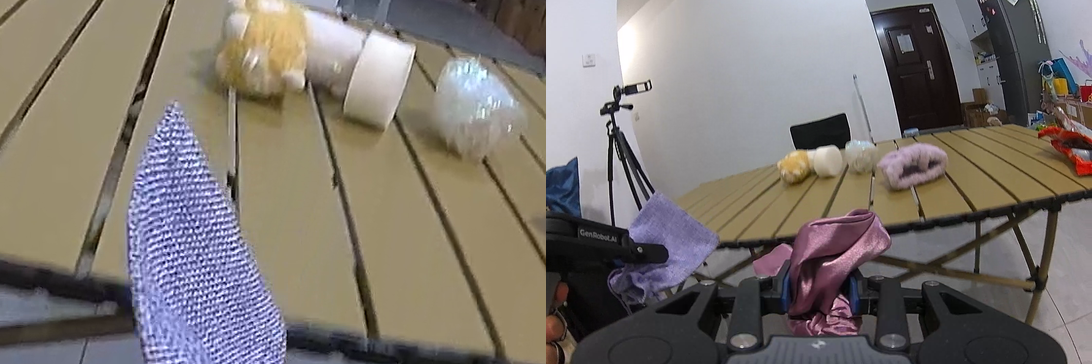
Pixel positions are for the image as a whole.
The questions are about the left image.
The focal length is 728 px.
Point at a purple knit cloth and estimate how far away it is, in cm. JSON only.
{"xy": [196, 273], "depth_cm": 14.8}
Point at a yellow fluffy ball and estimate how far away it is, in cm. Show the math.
Location: (265, 44)
Edge pixels: (223, 35), (306, 56)
Size in the image = √((306 − 223)² + (56 − 35)²) = 86 px
True size ≈ 5.6 cm
Depth = focal length × true size / size in the image = 728 × 5.6 / 86 = 47.4 cm
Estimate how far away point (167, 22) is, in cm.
59.6
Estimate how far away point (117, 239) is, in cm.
30.5
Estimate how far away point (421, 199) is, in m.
0.405
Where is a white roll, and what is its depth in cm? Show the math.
Location: (372, 68)
Edge pixels: (362, 124), (394, 38)
Size in the image = √((394 − 362)² + (124 − 38)²) = 92 px
True size ≈ 6.1 cm
Depth = focal length × true size / size in the image = 728 × 6.1 / 92 = 48.3 cm
